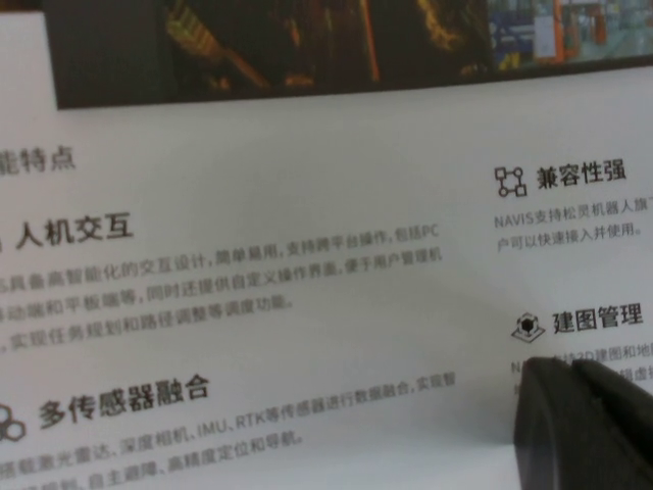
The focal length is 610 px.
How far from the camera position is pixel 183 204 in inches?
4.26

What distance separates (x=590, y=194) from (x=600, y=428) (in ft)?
0.167

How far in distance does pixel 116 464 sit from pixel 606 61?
11.7cm

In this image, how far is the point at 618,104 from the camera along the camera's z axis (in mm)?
122

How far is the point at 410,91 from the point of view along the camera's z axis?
0.114 m

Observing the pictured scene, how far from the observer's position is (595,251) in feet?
0.393

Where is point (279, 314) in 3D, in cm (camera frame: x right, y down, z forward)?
(-0.8, 1.1, 11.0)

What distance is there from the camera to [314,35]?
0.112 meters

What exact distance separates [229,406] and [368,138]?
0.055m

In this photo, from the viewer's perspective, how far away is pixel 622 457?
79 mm

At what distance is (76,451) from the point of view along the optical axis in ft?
0.343

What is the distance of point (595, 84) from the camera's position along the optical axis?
0.396 ft

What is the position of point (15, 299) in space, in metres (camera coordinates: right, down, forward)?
(-0.051, 0.008, 0.103)

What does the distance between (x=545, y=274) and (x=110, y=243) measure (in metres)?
0.080

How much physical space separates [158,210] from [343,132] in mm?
36

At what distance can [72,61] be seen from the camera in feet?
0.346

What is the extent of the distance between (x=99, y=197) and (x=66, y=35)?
2.8cm

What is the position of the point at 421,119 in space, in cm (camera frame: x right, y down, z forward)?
(1.8, -2.5, 11.5)
